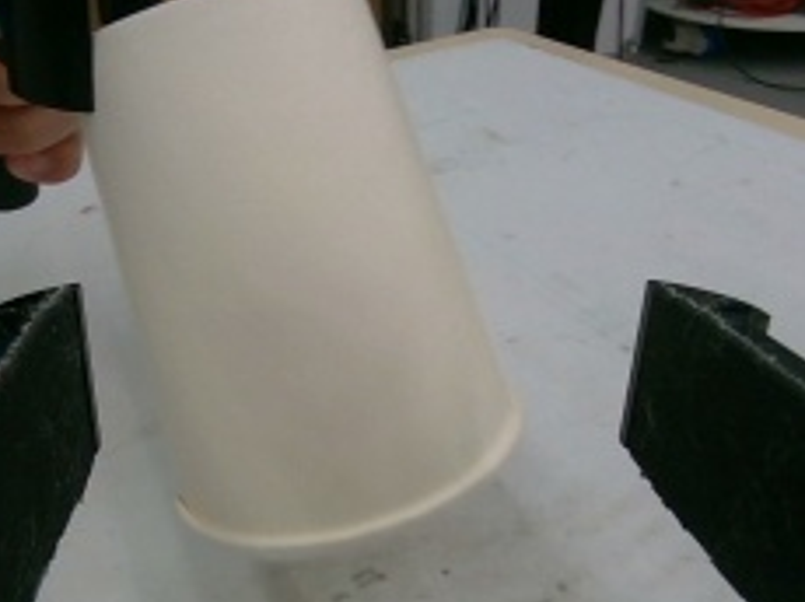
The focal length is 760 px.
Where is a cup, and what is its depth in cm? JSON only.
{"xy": [295, 253], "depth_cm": 13.6}
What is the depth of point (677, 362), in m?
0.096
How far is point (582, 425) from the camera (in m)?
0.247
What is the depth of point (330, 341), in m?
0.140
